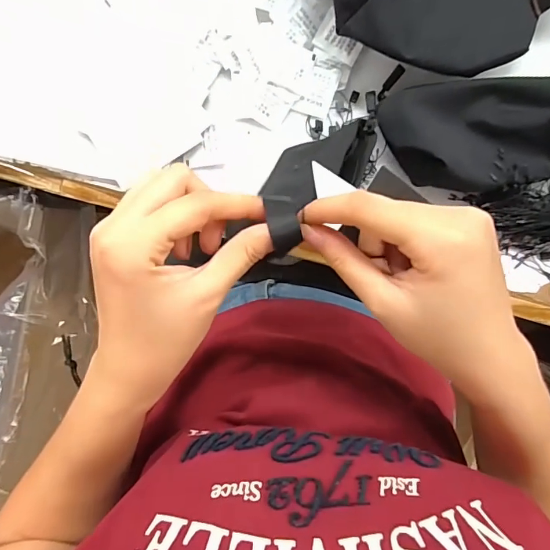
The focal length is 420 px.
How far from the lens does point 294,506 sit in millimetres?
212

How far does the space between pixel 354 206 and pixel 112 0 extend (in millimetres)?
358

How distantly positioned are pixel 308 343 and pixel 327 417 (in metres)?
0.069

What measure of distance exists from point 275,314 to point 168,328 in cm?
15.5

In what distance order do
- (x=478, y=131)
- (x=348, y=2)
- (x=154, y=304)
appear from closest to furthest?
1. (x=154, y=304)
2. (x=348, y=2)
3. (x=478, y=131)

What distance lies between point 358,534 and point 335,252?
13.9cm

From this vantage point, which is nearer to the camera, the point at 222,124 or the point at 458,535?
the point at 458,535

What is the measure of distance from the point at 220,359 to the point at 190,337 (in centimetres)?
12.8

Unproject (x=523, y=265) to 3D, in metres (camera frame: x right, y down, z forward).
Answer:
(0.242, -0.010, 0.401)

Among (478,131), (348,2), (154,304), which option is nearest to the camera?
(154,304)

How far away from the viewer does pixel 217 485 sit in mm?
219

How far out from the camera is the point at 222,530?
0.200m

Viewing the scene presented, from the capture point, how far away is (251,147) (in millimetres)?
400

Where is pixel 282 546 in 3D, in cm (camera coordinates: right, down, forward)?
(0.4, 12.8, 19.8)

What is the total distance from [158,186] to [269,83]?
0.747 feet

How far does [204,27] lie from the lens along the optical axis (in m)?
0.384

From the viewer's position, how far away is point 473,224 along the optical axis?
187mm

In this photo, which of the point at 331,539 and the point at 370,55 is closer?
the point at 331,539

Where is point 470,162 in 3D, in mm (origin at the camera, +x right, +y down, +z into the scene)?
(172, -99, 364)

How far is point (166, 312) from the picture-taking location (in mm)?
198

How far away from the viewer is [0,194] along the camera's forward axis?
575 millimetres

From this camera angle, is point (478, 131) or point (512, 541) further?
point (478, 131)

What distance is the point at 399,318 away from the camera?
0.684ft
